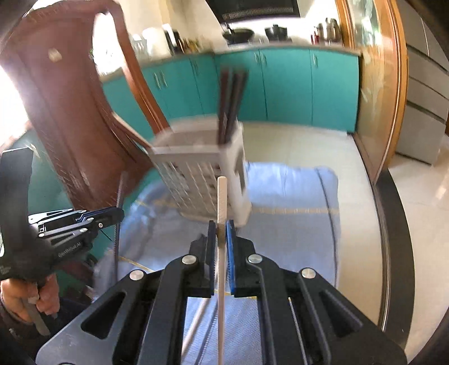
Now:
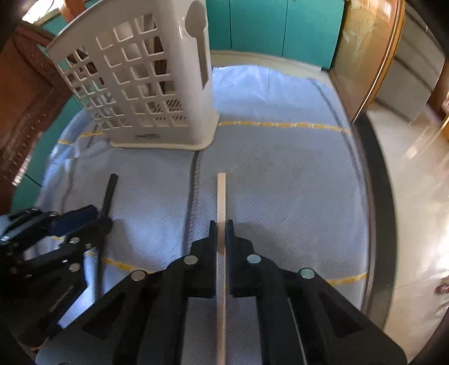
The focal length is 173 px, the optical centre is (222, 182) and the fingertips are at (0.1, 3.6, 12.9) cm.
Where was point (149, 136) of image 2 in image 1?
[210, 215]
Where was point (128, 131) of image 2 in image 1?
[196, 210]
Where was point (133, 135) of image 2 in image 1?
[198, 211]
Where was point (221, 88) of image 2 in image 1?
[254, 184]
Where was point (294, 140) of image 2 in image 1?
[294, 221]
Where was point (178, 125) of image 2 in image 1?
[228, 214]
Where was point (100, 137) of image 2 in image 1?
[172, 208]
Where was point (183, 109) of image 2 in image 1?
[231, 207]
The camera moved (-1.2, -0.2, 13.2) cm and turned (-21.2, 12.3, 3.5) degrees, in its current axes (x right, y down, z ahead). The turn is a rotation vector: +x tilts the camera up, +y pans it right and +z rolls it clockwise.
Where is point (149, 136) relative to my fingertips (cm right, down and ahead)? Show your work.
In image 1: (210, 215)
Lens distortion: too large to triangulate
Estimated depth ≈ 16.0 cm
Right of the camera ≈ -7.4 cm
Down from the camera ≈ -4.7 cm
Offset = (right, down, depth) − fingertips = (-7.4, -4.7, 16.0) − (0.1, 3.6, 12.9) = (-7.5, -8.3, 3.1) cm
If I closed now, would that point be between the fingertips? no
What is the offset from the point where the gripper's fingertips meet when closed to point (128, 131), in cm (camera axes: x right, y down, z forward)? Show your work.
In image 1: (196, 210)
Lens distortion: too large to triangulate
Estimated depth ≈ 15.7 cm
Right of the camera ≈ -9.9 cm
Down from the camera ≈ -5.3 cm
Offset = (right, down, depth) − fingertips = (-9.9, -5.3, 15.7) − (0.1, 3.6, 12.9) = (-10.0, -8.9, 2.8) cm
If I closed now, would that point be between the fingertips? no
